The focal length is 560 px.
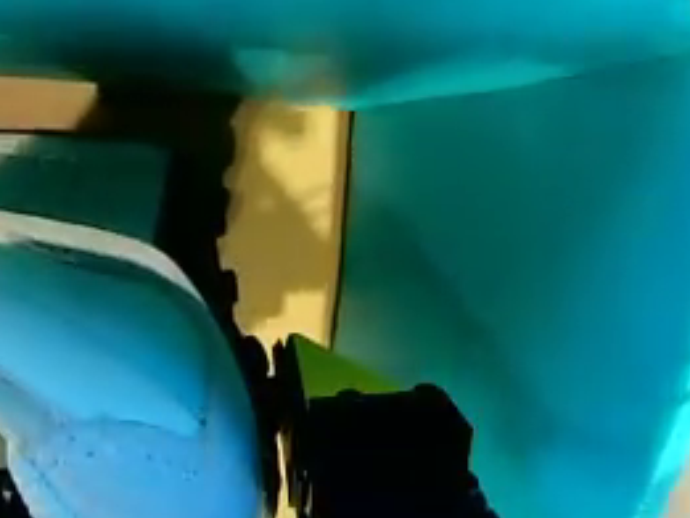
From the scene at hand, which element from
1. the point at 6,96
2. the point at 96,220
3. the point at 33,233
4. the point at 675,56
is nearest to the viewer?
the point at 675,56

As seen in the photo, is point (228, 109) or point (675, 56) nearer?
point (675, 56)

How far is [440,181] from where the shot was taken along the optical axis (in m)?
0.121

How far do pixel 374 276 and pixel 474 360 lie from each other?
0.196 feet

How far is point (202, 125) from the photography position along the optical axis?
6.37 inches

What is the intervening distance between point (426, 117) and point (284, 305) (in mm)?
86

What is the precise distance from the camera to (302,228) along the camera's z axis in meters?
0.180

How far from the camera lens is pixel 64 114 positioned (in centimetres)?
14.9

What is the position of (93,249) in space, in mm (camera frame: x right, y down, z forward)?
(-39, 0, 82)

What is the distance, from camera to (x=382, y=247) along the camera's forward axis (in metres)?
0.157

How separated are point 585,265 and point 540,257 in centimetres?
1.2

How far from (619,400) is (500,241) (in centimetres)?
3.9

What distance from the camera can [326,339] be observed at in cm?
19.4

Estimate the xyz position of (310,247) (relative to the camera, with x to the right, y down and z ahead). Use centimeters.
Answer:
(-1.1, -0.4, 18.2)

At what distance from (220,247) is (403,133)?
70 millimetres

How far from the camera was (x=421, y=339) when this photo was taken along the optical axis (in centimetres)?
13.1

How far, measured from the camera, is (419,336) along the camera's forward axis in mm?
133

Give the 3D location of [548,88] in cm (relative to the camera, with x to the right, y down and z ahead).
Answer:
(3.3, -2.5, 8.1)

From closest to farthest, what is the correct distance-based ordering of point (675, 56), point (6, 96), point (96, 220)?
point (675, 56)
point (96, 220)
point (6, 96)

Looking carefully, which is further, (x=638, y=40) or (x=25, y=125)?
(x=25, y=125)

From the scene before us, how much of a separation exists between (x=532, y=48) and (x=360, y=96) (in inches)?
3.08

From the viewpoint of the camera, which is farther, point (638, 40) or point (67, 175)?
point (67, 175)

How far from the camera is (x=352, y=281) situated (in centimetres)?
17.8
